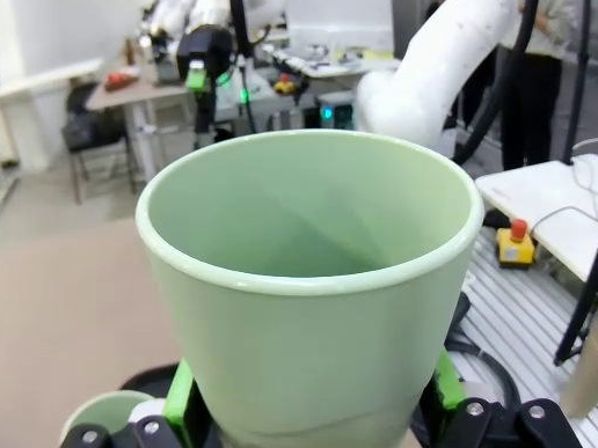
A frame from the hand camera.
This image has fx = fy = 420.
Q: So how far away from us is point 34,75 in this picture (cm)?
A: 290.2cm.
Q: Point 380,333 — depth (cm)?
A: Depth: 7.3cm.
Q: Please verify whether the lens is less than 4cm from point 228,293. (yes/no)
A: No.
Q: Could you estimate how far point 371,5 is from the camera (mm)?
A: The camera is 1836mm from point 371,5.
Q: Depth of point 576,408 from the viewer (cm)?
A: It's 51.2cm away.
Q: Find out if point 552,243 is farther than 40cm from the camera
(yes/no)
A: Yes.
